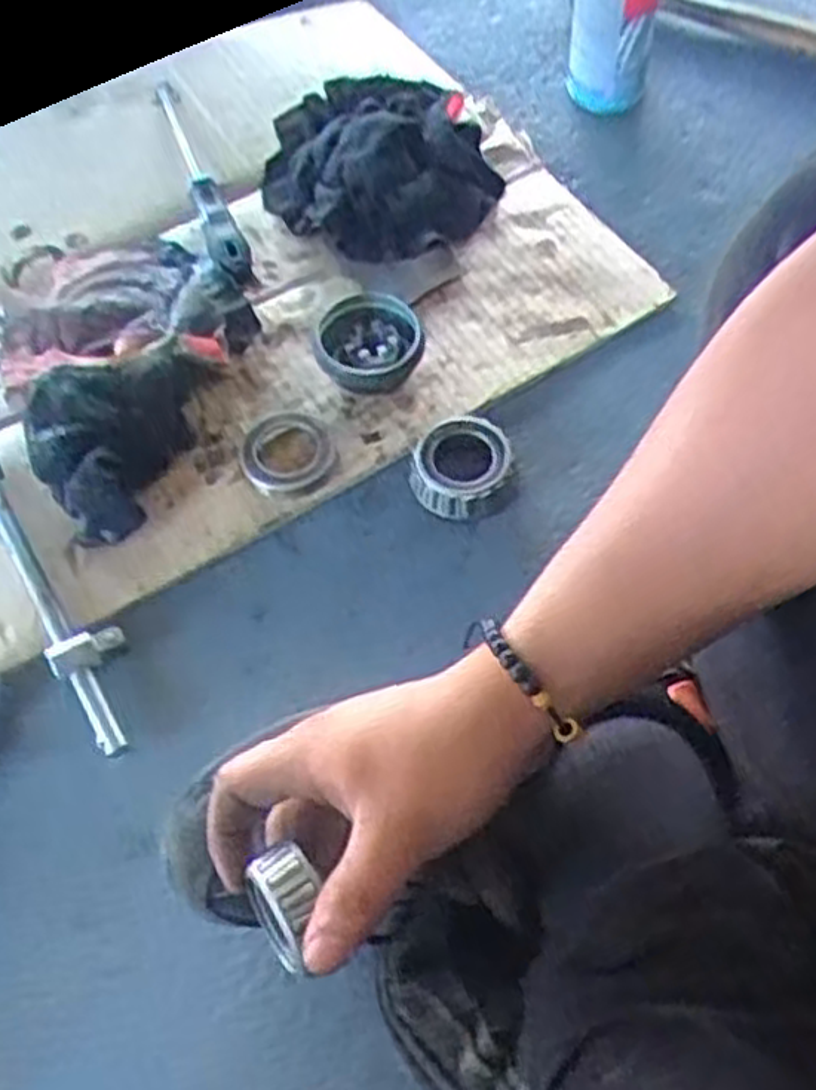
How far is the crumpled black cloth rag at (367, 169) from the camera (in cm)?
82.1
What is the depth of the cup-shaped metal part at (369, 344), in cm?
71.6
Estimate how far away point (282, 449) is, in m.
0.683
